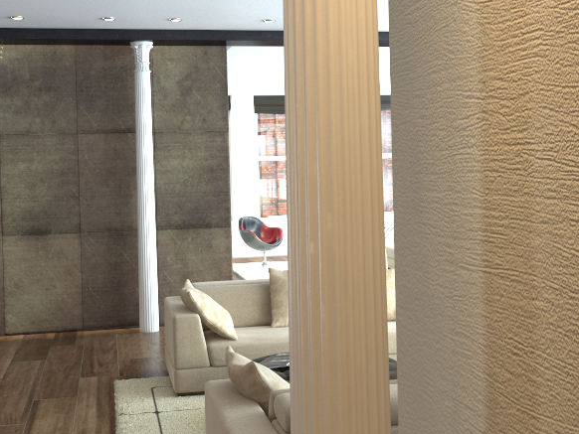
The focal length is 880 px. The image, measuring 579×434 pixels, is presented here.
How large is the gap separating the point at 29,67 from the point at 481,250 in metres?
7.94

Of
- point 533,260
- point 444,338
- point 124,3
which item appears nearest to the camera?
point 533,260

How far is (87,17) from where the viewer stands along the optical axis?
7870mm

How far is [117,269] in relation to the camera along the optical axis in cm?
907

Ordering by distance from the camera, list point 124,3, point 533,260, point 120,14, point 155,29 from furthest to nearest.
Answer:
point 155,29 → point 120,14 → point 124,3 → point 533,260

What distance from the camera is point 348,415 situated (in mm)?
1465

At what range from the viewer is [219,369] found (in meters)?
6.22

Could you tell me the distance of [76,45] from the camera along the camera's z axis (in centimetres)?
884

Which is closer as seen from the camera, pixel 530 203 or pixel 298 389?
pixel 530 203

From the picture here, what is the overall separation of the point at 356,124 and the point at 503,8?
12.4 inches

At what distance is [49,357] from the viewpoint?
25.5 feet

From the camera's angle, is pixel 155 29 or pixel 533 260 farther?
pixel 155 29

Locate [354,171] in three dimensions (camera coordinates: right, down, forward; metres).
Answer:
(0.11, -0.08, 1.45)

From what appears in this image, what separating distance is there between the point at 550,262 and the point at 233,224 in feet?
48.8

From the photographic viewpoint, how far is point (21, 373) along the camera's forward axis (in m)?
7.14

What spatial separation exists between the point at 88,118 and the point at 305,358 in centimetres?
783

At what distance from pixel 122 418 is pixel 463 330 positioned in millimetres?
4368

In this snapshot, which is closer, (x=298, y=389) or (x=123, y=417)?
(x=298, y=389)

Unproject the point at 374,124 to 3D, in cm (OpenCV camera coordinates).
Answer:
(14, -16, 147)

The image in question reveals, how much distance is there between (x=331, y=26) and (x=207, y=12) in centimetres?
655

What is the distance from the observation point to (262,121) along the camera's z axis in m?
16.5

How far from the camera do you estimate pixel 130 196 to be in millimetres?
9056

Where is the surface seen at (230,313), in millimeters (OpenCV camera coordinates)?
(-450, 733, 6761)
